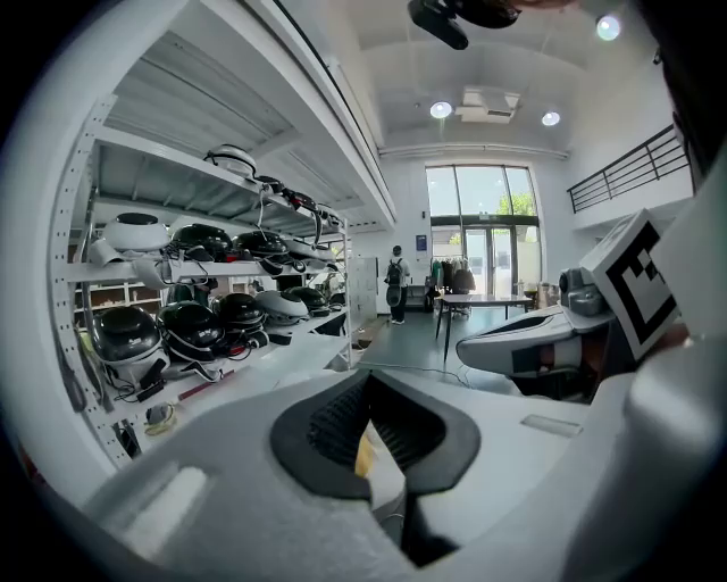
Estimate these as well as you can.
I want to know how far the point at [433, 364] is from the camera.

Close to 1.85 metres.

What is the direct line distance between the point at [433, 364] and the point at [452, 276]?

2.99 metres

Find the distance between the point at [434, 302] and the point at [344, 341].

About 3.30 metres.

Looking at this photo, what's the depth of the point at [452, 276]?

About 4.17 metres from the camera.

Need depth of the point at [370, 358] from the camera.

It's about 2.13 metres away.

